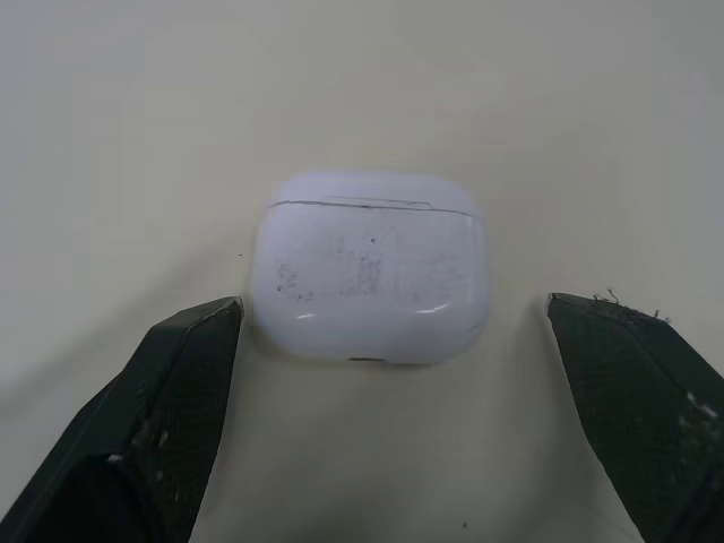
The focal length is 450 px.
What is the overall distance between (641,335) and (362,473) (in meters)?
0.059

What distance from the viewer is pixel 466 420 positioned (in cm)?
9.7

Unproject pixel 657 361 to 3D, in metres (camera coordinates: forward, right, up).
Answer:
(0.066, 0.044, -0.013)

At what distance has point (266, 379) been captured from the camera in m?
0.100

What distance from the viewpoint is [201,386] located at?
0.246 feet

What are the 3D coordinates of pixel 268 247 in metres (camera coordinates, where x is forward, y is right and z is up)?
(0.093, -0.020, 0.005)

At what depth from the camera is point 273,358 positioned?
0.336ft

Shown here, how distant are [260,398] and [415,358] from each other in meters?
0.036

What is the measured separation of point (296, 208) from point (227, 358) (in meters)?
0.034

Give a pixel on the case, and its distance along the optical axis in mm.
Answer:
(371, 265), 89 mm

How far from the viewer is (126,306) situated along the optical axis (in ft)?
0.346

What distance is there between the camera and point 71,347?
10.1cm

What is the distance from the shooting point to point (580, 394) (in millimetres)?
85

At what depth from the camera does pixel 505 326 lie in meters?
0.106

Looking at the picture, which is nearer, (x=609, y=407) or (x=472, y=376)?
(x=609, y=407)

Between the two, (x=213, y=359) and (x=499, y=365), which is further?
(x=499, y=365)

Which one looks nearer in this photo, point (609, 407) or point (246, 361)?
point (609, 407)
